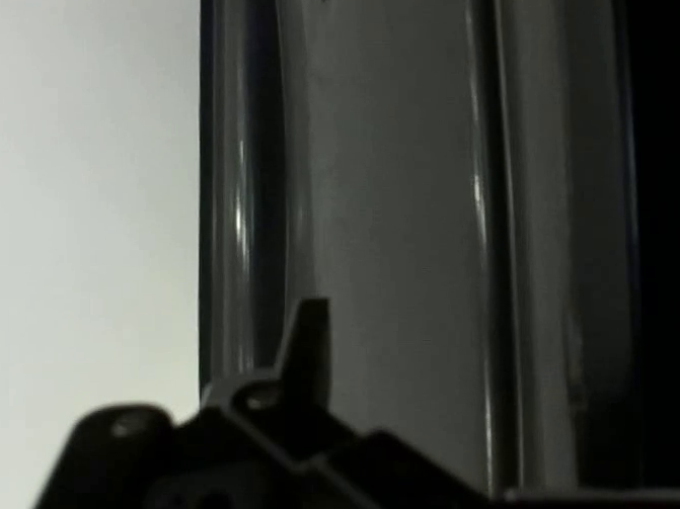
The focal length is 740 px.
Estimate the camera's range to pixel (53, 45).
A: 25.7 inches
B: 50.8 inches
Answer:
A
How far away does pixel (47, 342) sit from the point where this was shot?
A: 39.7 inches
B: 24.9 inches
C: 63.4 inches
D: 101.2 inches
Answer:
B
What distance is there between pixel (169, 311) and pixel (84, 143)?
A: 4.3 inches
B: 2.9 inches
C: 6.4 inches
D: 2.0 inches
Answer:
C
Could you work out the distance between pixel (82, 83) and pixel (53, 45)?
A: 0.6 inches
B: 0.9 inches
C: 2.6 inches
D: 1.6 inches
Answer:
D
